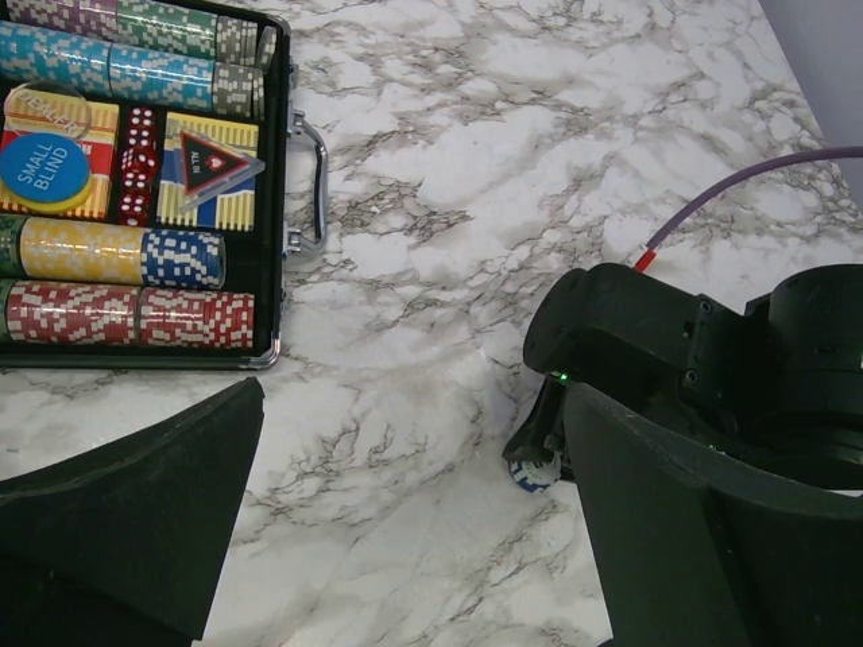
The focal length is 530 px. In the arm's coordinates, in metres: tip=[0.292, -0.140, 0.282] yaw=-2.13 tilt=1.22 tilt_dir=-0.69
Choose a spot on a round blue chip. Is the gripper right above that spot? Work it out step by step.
Round blue chip: pixel (43, 165)
Going straight down, the gripper lands at: (308, 464)
Error right in the picture ≈ -0.191 m
Error up in the picture ≈ 0.185 m
Picture right, in the arm's axes = (cos(yaw), sin(yaw)) = (cos(-2.13), sin(-2.13)) = (-0.531, -0.848)
Picture up, in the arm's axes = (-sin(yaw), cos(yaw)) = (0.848, -0.531)
Move = error right · picture right + error up · picture up = -0.191 · (-0.531, -0.848) + 0.185 · (0.848, -0.531) = (0.258, 0.064) m
New position = tip + move = (0.292, -0.140) + (0.258, 0.064) = (0.550, -0.076) m
Length of the move = √(0.258² + 0.064²) = 0.266 m
Lined up (within 0.02 m)? 0.266 ≥ 0.02, so no
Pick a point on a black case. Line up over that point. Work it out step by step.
Black case: pixel (256, 252)
Going straight down, the gripper lands at: (308, 464)
Error right in the picture ≈ -0.052 m
Error up in the picture ≈ 0.148 m
Picture right, in the arm's axes = (cos(yaw), sin(yaw)) = (cos(-2.13), sin(-2.13)) = (-0.531, -0.848)
Picture up, in the arm's axes = (-sin(yaw), cos(yaw)) = (0.848, -0.531)
Move = error right · picture right + error up · picture up = -0.052 · (-0.531, -0.848) + 0.148 · (0.848, -0.531) = (0.153, -0.034) m
New position = tip + move = (0.292, -0.140) + (0.153, -0.034) = (0.445, -0.174) m
Length of the move = √(0.153² + (-0.034)²) = 0.157 m
Already lined up (within 0.02 m)? 0.157 ≥ 0.02, so no
